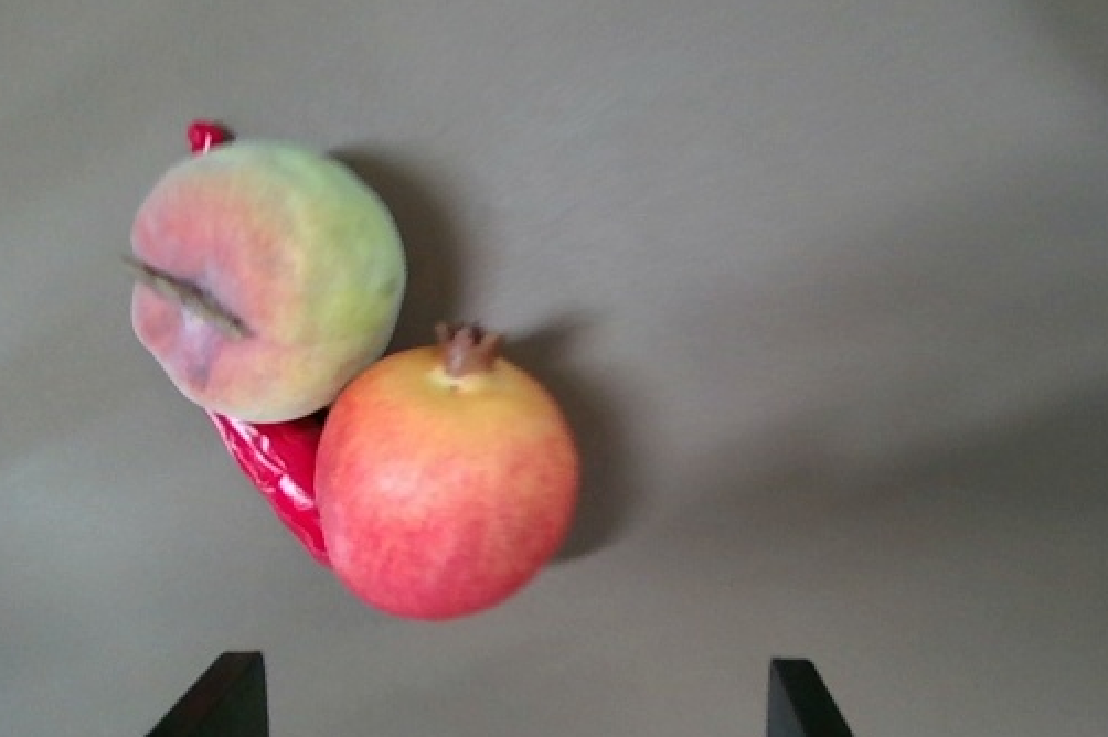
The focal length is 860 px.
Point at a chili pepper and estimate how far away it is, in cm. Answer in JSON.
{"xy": [274, 455], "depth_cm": 26.3}
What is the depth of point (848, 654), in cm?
27.2
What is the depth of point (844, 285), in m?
0.255
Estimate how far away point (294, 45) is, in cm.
28.3
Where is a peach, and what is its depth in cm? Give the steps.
Position in the image: (270, 252)
Endpoints: (268, 142), (268, 420)
Apparent span = 420 - 142 = 278 px
Physical span ≈ 7.7 cm
Depth = focal length * physical span / apparent span = 860 * 7.7 / 278 = 23.8 cm
